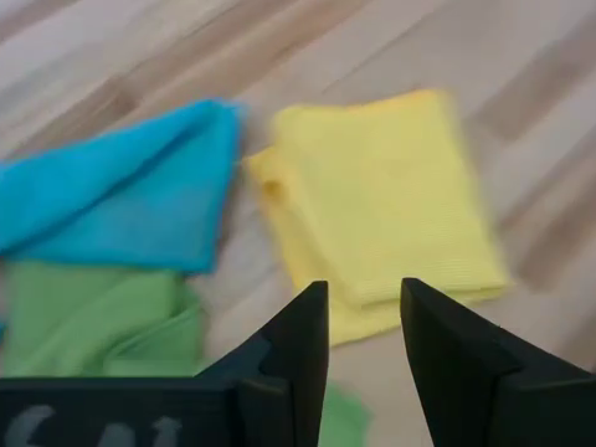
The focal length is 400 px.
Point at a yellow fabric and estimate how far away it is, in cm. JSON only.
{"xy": [364, 171], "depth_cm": 28.0}
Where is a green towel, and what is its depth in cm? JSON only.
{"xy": [107, 320], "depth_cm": 24.3}
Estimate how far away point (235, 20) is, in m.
0.351
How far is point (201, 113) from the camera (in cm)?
30.0
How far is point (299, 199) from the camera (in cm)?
25.9
